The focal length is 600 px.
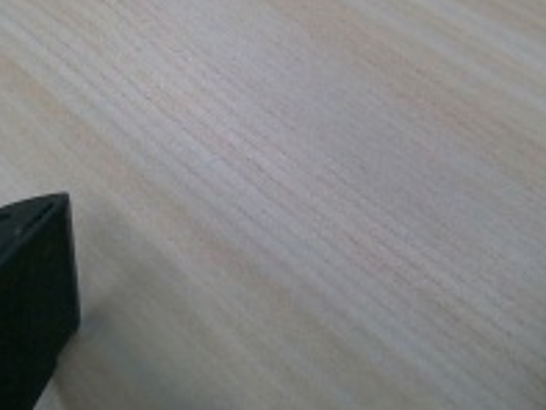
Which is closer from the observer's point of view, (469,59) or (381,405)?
(381,405)

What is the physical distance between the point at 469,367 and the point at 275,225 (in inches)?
1.59

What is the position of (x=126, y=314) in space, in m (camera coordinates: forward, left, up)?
(0.105, 0.025, -0.019)

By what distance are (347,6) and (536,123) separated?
0.153ft

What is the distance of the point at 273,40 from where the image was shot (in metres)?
0.126

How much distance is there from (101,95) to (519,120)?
0.084 m

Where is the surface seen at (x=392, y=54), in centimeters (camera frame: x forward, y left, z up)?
(12.4, -2.5, 3.2)

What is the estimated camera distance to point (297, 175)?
0.373 ft

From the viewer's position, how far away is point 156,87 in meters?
0.123

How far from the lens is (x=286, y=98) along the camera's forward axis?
0.120 meters

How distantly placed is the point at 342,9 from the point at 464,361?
0.076m

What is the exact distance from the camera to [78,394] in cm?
10.0

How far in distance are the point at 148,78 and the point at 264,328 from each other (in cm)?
5.7

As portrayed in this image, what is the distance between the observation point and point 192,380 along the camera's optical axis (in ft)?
0.327

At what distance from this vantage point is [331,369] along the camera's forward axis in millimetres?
100

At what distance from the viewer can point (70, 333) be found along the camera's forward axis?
0.327 feet

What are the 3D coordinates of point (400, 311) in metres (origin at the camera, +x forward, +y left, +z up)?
(0.103, -0.022, -0.018)

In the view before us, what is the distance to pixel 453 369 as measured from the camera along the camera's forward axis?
0.099m

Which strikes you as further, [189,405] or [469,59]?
[469,59]

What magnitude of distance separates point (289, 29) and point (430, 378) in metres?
0.075

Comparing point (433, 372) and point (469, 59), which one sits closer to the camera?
point (433, 372)
